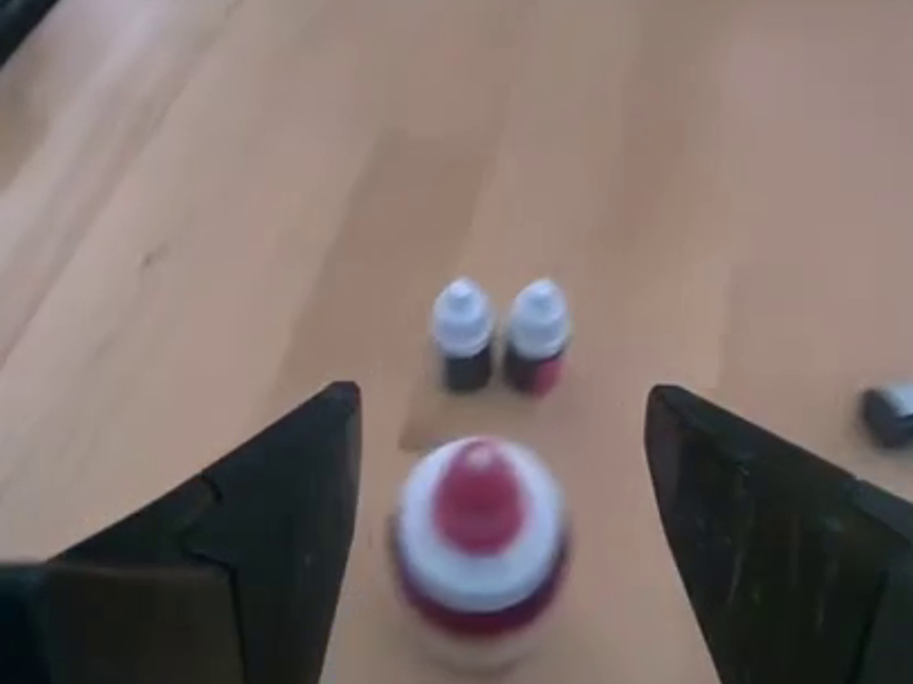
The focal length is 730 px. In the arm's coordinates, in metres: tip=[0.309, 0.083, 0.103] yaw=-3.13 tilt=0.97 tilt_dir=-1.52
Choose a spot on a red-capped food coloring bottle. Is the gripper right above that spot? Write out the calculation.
Red-capped food coloring bottle: at (481, 523)
Where the gripper would land: (508, 512)
Gap right in the picture ≈ -0.006 m
Gap up in the picture ≈ -0.001 m
Picture right, in the arm's axes = (cos(yaw), sin(yaw)) = (cos(-3.13), sin(-3.13)) = (-1.000, -0.012)
Picture up, in the arm's axes = (-sin(yaw), cos(yaw)) = (0.012, -1.000)
Move = gap right · picture right + gap up · picture up = -0.006 · (-1.000, -0.012) + (-0.001) · (0.012, -1.000) = (0.006, 0.001) m
New position = tip + move = (0.309, 0.083) + (0.006, 0.001) = (0.315, 0.084) m
Length of the move = √(0.006² + 0.001²) = 0.006 m
Lined up (within 0.02 m)? 0.006 < 0.02, so yes
